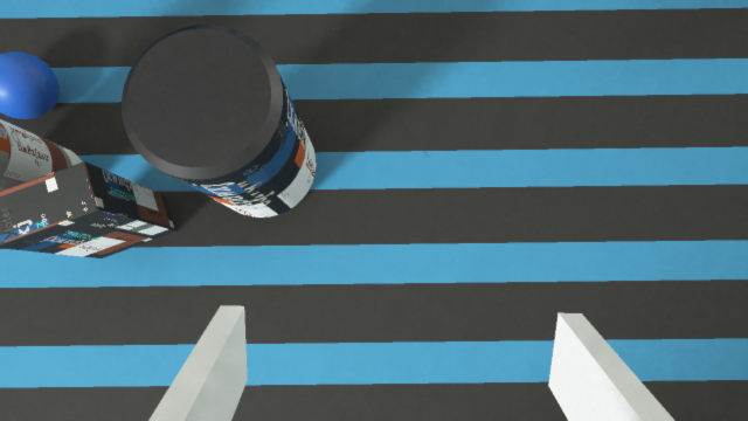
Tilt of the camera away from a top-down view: 8°
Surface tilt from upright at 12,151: 0°
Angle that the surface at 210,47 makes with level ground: 0°
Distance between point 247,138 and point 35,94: 18.5 centimeters
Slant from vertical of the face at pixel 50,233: 1°
